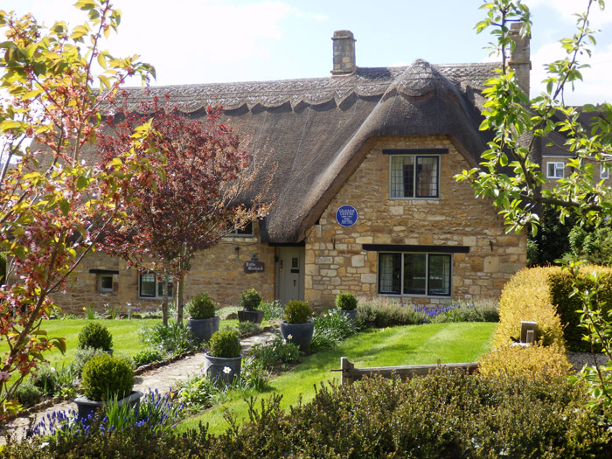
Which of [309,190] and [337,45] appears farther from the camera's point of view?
[337,45]

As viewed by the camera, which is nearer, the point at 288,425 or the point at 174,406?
the point at 288,425

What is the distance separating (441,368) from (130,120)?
7570mm

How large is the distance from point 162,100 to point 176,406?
14.7 metres

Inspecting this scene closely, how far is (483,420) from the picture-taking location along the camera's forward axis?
14.3ft

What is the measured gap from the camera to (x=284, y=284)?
645 inches

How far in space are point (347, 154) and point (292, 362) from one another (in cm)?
653

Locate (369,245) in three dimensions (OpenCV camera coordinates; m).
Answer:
(1.67, 0.41, 14.41)

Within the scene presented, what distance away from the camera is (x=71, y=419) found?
5.62 meters

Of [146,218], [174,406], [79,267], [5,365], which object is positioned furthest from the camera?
[79,267]

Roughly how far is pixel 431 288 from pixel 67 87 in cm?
1206

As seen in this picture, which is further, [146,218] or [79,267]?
[79,267]

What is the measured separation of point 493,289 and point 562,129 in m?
10.5

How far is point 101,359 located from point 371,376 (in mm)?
2917

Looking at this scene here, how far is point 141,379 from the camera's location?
331 inches

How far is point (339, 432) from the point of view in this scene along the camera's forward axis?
13.3 feet

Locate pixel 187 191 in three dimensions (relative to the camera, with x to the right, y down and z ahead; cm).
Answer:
(-223, -71, 1030)

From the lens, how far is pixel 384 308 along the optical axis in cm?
1323

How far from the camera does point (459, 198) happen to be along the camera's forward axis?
45.7 ft

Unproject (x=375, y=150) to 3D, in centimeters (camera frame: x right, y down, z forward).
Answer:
(183, -207, 1442)

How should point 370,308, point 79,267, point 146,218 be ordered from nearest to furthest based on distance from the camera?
point 146,218
point 370,308
point 79,267

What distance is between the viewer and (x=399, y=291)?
47.5 feet

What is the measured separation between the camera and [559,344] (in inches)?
277
